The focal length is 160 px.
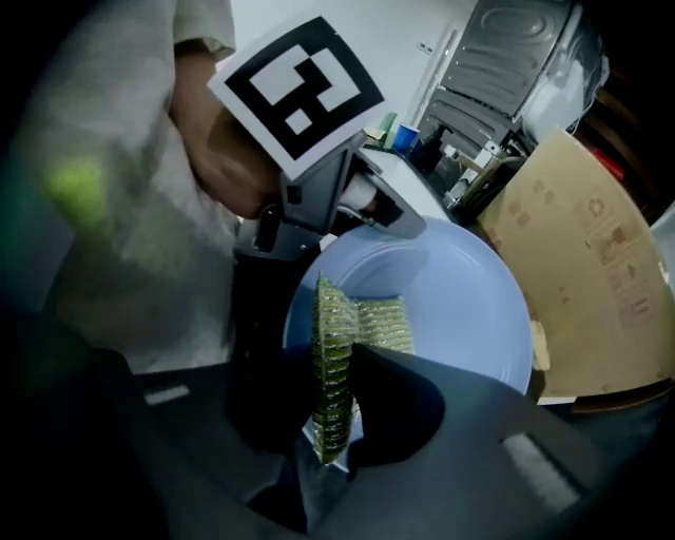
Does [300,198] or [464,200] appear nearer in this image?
[300,198]

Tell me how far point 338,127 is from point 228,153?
0.08 metres

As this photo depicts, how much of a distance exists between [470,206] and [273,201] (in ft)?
1.55

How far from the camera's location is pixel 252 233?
5.40 inches

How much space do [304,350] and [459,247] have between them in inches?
7.14

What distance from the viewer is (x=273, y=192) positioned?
0.11 meters

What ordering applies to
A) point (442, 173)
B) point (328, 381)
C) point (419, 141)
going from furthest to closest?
point (442, 173) > point (419, 141) > point (328, 381)

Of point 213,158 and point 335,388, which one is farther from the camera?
point 213,158

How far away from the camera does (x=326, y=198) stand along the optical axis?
0.10m

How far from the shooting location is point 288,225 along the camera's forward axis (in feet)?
0.40

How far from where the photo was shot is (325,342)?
0.218 feet

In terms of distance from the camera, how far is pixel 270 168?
97mm

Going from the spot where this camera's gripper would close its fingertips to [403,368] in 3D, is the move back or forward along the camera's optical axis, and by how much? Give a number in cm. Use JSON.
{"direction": "back", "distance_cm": 5.8}

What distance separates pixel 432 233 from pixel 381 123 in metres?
0.59

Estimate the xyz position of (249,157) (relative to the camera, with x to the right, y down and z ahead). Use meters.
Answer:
(-0.064, -0.075, 0.090)

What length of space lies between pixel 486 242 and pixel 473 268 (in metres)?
0.26

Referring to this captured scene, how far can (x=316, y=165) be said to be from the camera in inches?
3.25

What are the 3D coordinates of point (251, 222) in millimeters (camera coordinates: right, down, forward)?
(-88, -42, 141)

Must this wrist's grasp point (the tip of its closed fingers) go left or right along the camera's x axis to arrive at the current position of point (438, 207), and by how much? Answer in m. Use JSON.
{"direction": "right", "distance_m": 0.246}

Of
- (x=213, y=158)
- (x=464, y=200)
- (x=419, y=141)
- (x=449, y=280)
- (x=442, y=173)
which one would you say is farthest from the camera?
(x=442, y=173)

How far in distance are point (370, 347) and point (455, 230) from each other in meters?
0.16

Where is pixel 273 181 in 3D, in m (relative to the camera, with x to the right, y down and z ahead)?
(-0.049, -0.060, 0.103)

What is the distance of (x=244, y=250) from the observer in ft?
0.43

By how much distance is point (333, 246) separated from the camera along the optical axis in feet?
0.41

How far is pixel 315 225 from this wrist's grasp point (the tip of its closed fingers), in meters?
0.08

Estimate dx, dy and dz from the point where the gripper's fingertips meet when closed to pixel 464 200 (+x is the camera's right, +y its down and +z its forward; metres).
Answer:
(0.315, -0.213, 0.218)

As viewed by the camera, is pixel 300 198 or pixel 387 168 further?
pixel 387 168
